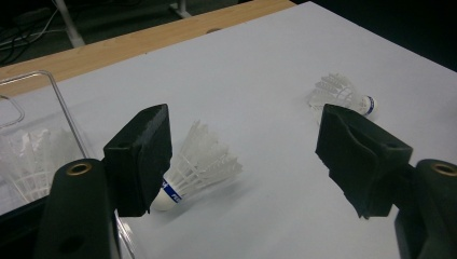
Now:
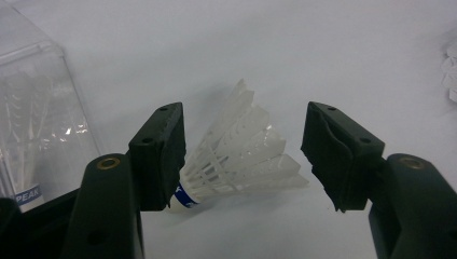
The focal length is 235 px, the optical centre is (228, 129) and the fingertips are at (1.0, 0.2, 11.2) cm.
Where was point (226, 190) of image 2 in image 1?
[201, 187]
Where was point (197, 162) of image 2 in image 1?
[179, 168]
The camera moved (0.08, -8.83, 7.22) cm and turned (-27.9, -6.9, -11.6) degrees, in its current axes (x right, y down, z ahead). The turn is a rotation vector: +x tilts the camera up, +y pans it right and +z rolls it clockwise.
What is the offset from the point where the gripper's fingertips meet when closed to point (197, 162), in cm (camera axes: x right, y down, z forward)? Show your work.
Match in image 1: (179, 168)
Lens distortion: small
Corrected for the turn = (179, 168) rotated by (27.9, 6.9, 11.6) degrees = (212, 43)
Disparity in y = 43 - 162 = -119 px
Pixels from centre = 43 - 129 = -86 px
Depth = (focal length * move down - pixels from centre * move ahead) / disparity = (235 * (-8.83) - (-86) * 7.22) / (-119) = (-2075.05 - (-620.92)) / (-119) = -1454.13 / (-119) = 12.2 cm
Right of the camera = (x - centre x) * depth / focal length = (197 - 228) * 12.2 / 235 = -1.6 cm
Down from the camera = (y - centre y) * depth / focal length = (162 - 129) * 12.2 / 235 = 1.7 cm
Offset = (right, down, depth) - fingertips = (-1.6, 1.7, 12.2) - (1.0, 0.2, 11.2) = (-2.6, 1.5, 1.0) cm
Between the fingers? maybe
